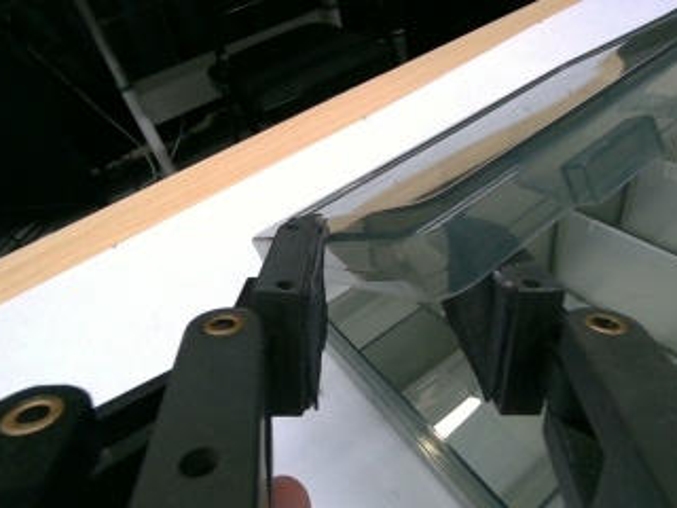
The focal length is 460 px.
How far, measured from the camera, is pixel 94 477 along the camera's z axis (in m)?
0.060

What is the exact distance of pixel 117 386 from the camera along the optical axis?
0.212m

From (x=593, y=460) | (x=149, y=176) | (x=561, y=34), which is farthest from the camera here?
(x=149, y=176)

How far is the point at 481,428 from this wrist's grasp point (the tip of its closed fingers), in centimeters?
8.2

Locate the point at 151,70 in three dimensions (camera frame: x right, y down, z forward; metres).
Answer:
(-0.582, -0.571, 1.449)

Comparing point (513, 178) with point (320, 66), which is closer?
point (513, 178)

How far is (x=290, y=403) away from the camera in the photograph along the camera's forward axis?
80mm

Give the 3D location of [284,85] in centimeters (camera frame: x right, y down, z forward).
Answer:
(-12.4, -39.2, 107.5)

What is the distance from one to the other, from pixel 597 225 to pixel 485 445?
87mm

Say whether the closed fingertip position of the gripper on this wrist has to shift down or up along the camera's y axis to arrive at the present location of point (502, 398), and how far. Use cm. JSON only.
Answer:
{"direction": "down", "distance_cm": 2.4}

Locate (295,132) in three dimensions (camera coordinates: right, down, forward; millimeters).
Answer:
(-38, -108, 408)

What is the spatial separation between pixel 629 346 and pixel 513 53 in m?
0.379

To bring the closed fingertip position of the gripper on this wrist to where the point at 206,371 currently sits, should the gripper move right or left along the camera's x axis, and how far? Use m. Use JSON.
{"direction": "left", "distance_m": 0.032}

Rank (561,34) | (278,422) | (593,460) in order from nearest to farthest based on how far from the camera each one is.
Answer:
(593,460), (278,422), (561,34)

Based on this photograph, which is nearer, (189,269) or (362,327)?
(362,327)

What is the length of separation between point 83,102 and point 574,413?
178.2 cm

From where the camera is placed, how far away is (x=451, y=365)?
6.96 inches

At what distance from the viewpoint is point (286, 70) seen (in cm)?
110.7

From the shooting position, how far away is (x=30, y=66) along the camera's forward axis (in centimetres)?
137.8

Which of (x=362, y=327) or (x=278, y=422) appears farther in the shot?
(x=362, y=327)

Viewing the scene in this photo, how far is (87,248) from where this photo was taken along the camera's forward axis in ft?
1.117

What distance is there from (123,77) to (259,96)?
0.546m

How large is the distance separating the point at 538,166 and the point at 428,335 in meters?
0.091

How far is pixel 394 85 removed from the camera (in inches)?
17.25

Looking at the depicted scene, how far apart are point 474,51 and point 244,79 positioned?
2.583 feet

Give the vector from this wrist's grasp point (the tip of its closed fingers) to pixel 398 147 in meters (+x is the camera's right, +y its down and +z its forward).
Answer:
(0.027, -0.075, 0.200)

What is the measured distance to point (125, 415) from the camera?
6.8 centimetres
